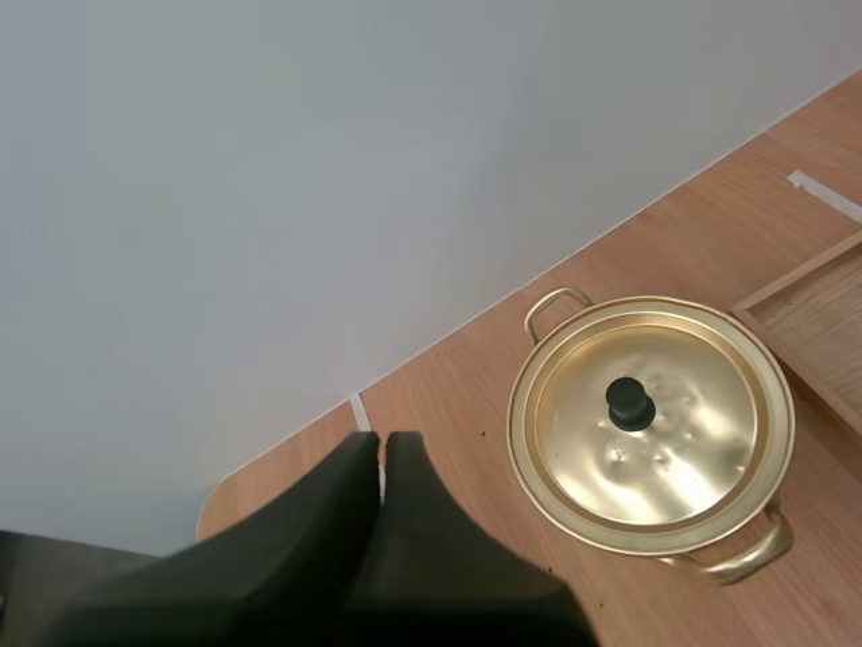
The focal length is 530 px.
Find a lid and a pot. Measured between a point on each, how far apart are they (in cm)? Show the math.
Lid: pixel (679, 453), depth ≈ 30.1 cm
Pot: pixel (754, 502), depth ≈ 26.9 cm
Gap across the image ≈ 3.0 cm
Depth gap = 30.1 - 26.9 = 3.2 cm
Straight-line distance = √(gap across the image² + depth gap²) = √(3.0² + 3.2²) = 4.4 cm
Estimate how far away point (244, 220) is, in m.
0.373
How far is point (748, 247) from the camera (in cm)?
43.0
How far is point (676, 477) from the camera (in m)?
0.298
